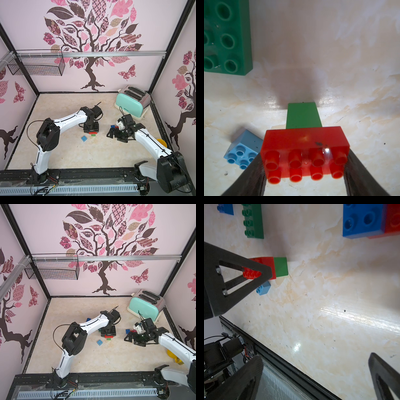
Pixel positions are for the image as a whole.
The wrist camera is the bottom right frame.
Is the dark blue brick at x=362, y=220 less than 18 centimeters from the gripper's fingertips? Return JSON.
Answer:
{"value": true}
